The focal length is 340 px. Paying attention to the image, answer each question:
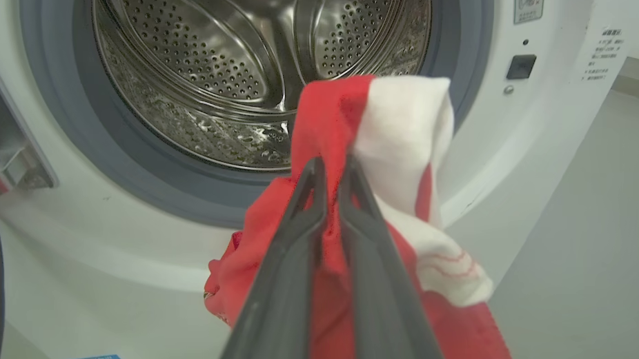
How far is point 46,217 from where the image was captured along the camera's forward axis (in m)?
0.30

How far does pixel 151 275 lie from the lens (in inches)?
14.27

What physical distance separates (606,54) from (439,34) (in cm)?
14.4

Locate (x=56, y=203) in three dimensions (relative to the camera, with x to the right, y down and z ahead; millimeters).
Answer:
(-225, 20, 300)

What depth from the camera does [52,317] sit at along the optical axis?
0.37 m

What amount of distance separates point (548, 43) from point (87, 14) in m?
0.36

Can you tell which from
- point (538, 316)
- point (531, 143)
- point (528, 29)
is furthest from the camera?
point (538, 316)

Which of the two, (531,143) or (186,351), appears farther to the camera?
(186,351)

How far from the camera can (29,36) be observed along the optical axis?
21.0 centimetres

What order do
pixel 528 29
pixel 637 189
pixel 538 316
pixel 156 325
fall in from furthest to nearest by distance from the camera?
pixel 637 189 > pixel 538 316 > pixel 156 325 > pixel 528 29

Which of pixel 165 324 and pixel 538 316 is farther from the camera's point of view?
pixel 538 316

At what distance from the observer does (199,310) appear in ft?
1.33

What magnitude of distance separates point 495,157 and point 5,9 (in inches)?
16.22

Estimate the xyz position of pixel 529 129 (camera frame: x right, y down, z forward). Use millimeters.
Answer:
(206, -48, 317)

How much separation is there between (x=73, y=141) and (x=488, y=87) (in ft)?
1.14

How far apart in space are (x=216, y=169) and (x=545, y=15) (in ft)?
1.17

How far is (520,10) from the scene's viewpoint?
0.25 m

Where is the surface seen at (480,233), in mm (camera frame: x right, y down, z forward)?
(194, 65, 407)

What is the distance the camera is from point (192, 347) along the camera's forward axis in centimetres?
46.4

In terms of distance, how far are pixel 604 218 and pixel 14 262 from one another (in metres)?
1.05

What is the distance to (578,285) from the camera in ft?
2.11

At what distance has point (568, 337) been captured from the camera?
57.2 centimetres

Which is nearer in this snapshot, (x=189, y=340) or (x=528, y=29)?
(x=528, y=29)
